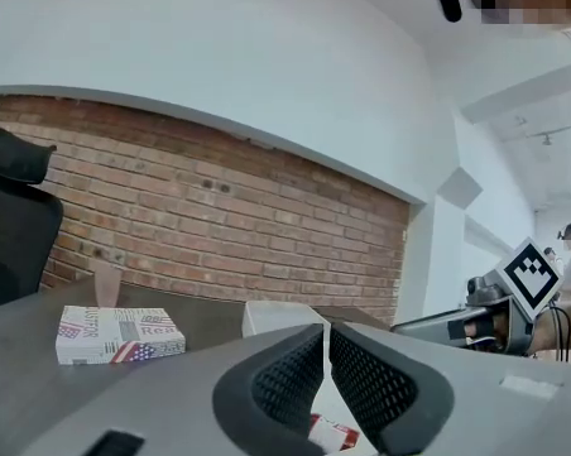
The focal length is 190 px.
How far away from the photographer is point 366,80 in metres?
0.864

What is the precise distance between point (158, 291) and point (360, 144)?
3.557ft

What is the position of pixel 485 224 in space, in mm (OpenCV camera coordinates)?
(1856, -31, 1181)

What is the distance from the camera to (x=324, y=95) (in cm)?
78.5

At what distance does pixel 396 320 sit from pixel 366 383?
1253mm

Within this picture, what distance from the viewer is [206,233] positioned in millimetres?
773

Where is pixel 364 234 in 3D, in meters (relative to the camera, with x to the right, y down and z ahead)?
(0.426, 0.036, 0.974)

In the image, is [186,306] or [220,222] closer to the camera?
[186,306]

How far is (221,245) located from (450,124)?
145.6cm

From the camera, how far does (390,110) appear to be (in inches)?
35.40

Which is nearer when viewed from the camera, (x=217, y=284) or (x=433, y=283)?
(x=217, y=284)

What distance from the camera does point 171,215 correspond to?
0.739 m

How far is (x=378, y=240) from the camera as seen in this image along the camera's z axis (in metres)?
1.001

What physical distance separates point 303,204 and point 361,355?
32.89 inches

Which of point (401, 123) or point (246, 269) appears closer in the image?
point (246, 269)

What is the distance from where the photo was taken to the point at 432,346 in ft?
0.200

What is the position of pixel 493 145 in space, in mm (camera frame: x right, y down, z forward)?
(2588, -1098, 1417)

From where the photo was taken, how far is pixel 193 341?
0.434 metres

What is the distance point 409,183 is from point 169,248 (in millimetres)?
1211

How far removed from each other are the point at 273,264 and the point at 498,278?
0.780m

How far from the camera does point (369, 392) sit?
63 mm
